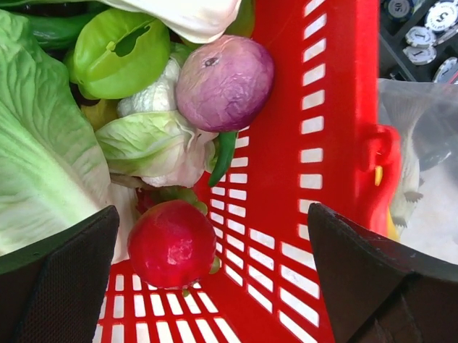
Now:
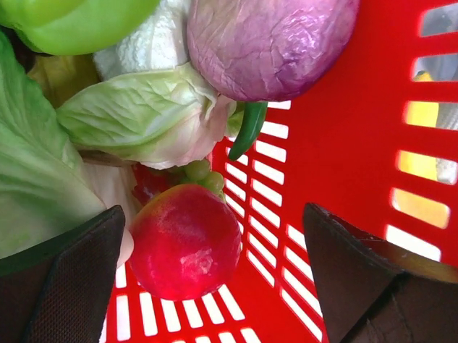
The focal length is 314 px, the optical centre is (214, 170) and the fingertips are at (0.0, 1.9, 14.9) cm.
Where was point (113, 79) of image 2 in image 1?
[129, 116]
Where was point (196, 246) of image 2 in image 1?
[179, 237]
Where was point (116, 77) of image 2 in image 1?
[131, 114]
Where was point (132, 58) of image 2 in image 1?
[141, 105]
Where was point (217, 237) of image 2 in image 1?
[197, 232]
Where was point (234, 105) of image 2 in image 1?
[212, 148]
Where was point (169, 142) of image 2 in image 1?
[162, 159]
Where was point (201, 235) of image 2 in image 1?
[185, 230]
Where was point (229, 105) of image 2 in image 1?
[208, 146]
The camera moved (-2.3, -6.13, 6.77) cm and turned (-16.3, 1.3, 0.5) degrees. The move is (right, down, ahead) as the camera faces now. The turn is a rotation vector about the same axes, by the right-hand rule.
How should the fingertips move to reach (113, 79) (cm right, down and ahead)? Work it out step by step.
Match in image 1: (129, 116)
Lens distortion: small
Without the rotation = (129, 116) rotated by (16.3, -1.3, -0.5) degrees = (112, 17)
Disparity in y = 17 − 79 = -62 px
Pixels from centre = 17 − 170 = -153 px
Depth = (focal length × move down − pixels from centre × move ahead) / disparity = (314 × (-6.13) − (-153) × 6.77) / (-62) = (-1924.82 − (-1035.81)) / (-62) = -889.01 / (-62) = 14.3 cm
Right of the camera = (x − centre x) × depth / focal length = (113 − 214) × 14.3 / 314 = -4.6 cm
Down from the camera = (y − centre y) × depth / focal length = (79 − 170) × 14.3 / 314 = -4.1 cm
From the fingertips = (right, down, depth) − fingertips = (-4.6, -4.1, 14.3) − (0.0, 1.9, 14.9) = (-4.6, -6.0, -0.6) cm
Would the fingertips close on that exact spot? no
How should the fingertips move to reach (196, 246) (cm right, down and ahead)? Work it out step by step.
Match in image 1: (179, 237)
Lens distortion: small
Without the rotation = (179, 237) rotated by (16.3, -1.3, -0.5) degrees = (173, 147)
Disparity in y = 147 − 246 = -99 px
Pixels from centre = 147 − 170 = -23 px
Depth = (focal length × move down − pixels from centre × move ahead) / disparity = (314 × (-6.13) − (-23) × 6.77) / (-99) = (-1924.82 − (-155.71)) / (-99) = -1769.11 / (-99) = 17.9 cm
Right of the camera = (x − centre x) × depth / focal length = (196 − 214) × 17.9 / 314 = -1.0 cm
Down from the camera = (y − centre y) × depth / focal length = (246 − 170) × 17.9 / 314 = 4.3 cm
From the fingertips = (right, down, depth) − fingertips = (-1.0, 4.3, 17.9) − (0.0, 1.9, 14.9) = (-1.0, 2.4, 3.0) cm
Would the fingertips close on that exact spot? no
